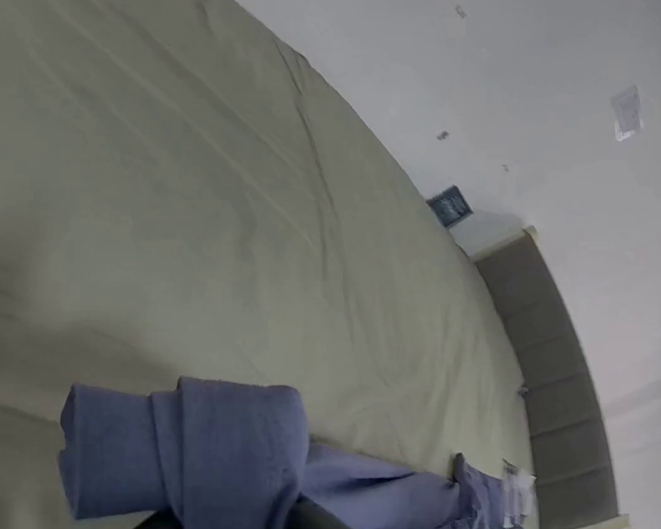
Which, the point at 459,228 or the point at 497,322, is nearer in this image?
the point at 497,322

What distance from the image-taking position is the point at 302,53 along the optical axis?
98.4 centimetres

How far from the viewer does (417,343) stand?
0.527m

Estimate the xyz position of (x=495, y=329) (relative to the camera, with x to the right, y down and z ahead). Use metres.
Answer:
(0.595, 0.207, 1.210)

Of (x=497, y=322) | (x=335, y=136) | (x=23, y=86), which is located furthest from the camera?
(x=497, y=322)

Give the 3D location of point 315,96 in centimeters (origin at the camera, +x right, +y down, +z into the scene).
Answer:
(-1.7, -36.9, 75.3)

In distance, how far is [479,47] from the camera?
990 millimetres

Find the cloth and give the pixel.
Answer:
(225, 468)

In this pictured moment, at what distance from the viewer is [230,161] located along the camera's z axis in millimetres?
333

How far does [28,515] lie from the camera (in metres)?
0.085

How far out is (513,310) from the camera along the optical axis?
1.324m

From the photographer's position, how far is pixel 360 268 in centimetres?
46.8

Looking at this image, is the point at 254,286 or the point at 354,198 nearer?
the point at 254,286

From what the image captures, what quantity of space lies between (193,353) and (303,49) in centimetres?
104.2

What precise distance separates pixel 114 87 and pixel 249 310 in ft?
0.727

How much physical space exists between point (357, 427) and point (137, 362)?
0.708ft

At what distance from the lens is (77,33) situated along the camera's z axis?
0.776 feet

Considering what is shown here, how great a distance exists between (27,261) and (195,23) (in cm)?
48.6
